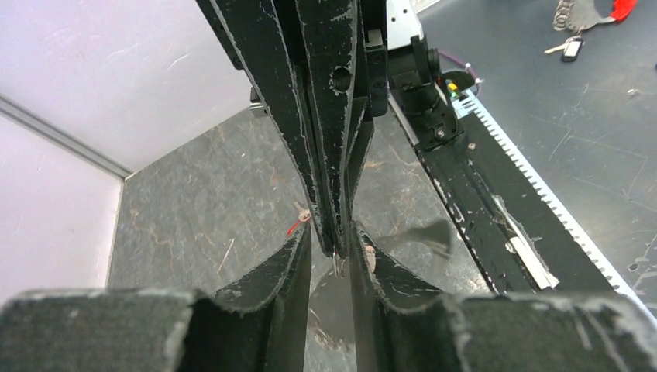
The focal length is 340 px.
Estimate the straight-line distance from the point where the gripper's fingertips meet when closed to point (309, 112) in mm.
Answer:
51

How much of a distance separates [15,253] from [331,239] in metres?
0.761

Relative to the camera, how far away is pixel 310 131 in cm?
13.6

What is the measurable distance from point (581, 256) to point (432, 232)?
0.177 m

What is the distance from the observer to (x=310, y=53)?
120mm

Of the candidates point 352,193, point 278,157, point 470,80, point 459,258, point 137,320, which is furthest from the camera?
point 278,157

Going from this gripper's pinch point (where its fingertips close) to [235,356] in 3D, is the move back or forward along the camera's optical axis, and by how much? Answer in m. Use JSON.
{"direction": "back", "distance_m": 0.102}

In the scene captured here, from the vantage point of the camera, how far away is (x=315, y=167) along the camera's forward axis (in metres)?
0.141

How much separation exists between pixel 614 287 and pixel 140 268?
0.794 meters

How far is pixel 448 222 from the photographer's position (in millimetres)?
483

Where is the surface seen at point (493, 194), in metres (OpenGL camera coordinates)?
(0.226, -0.010, -0.473)

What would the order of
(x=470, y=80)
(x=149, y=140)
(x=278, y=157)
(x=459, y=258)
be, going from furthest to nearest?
(x=149, y=140) → (x=278, y=157) → (x=470, y=80) → (x=459, y=258)

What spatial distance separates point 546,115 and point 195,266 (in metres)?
0.655

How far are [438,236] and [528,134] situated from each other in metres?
0.206

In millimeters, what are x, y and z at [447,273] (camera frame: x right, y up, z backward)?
(153, -116, -451)

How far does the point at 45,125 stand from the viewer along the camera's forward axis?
765 millimetres

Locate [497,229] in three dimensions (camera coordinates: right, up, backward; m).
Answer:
(0.221, -0.057, -0.450)

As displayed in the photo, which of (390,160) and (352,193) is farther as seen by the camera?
(390,160)

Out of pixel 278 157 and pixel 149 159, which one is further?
pixel 149 159

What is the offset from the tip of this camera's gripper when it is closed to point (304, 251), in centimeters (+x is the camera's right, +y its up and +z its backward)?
(-0.8, -0.4, 3.2)

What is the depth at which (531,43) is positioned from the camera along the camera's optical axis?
57.3 cm

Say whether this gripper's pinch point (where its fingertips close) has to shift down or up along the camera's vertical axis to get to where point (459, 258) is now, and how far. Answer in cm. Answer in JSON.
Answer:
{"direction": "down", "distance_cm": 7.8}

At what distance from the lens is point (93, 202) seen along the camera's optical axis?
0.816m

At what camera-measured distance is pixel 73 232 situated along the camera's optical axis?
73.7 centimetres

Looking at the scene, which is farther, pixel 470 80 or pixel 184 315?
pixel 470 80

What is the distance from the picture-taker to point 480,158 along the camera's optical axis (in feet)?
1.663

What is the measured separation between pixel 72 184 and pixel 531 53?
100.6cm
